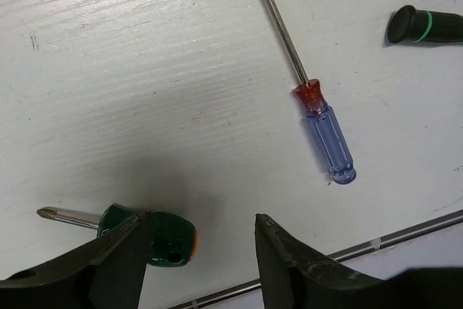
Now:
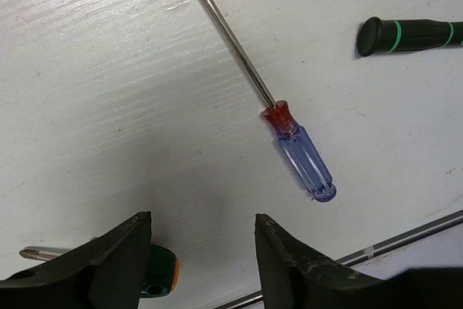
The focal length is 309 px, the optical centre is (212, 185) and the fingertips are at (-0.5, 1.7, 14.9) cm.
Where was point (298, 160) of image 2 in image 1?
[322, 140]
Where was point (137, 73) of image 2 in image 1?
[180, 36]
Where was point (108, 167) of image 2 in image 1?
[138, 130]
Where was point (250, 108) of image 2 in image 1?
[283, 84]
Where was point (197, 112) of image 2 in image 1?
[231, 82]
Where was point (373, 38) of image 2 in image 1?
[405, 26]
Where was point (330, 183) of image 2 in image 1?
[351, 166]
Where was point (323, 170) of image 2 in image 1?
[345, 152]
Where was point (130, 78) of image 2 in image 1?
[172, 41]
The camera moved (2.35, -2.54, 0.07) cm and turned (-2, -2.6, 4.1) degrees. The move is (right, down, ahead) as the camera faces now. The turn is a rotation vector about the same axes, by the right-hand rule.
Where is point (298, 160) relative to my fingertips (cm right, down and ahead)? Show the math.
Same point in image 1: (322, 140)
Lens distortion: small
Without the rotation = (322, 140) rotated by (2, 2.6, -4.1) degrees = (335, 120)
Shift in y = 120 - 160 = -40 px
Pixels from centre = 120 - 185 = -65 px
Depth = (focal length · move down - pixels from centre · move ahead) / shift = (309 · (-2.54) - (-65) · 0.07) / (-40) = (-784.86 - (-4.55)) / (-40) = -780.31 / (-40) = 19.5 cm
Right of the camera = (x - centre x) · depth / focal length = (298 - 212) · 19.5 / 309 = 5.4 cm
Down from the camera = (y - centre y) · depth / focal length = (160 - 185) · 19.5 / 309 = -1.6 cm
Offset = (right, down, depth) - fingertips = (5.4, -1.6, 19.5) - (-0.5, 1.7, 14.9) = (5.9, -3.3, 4.6) cm
Between the fingers? no
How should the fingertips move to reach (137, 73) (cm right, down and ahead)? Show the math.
Same point in image 1: (180, 36)
Lens distortion: small
Without the rotation = (180, 36) rotated by (2, 2.6, -4.1) degrees = (183, 25)
Shift in y = 25 - 73 = -48 px
Pixels from centre = 25 - 185 = -160 px
Depth = (focal length · move down - pixels from centre · move ahead) / shift = (309 · (-2.54) - (-160) · 0.07) / (-48) = (-784.86 - (-11.2)) / (-48) = -773.66 / (-48) = 16.1 cm
Right of the camera = (x - centre x) · depth / focal length = (137 - 212) · 16.1 / 309 = -3.9 cm
Down from the camera = (y - centre y) · depth / focal length = (73 - 185) · 16.1 / 309 = -5.8 cm
Offset = (right, down, depth) - fingertips = (-3.9, -5.8, 16.1) - (-0.5, 1.7, 14.9) = (-3.4, -7.5, 1.2) cm
Between the fingers? no
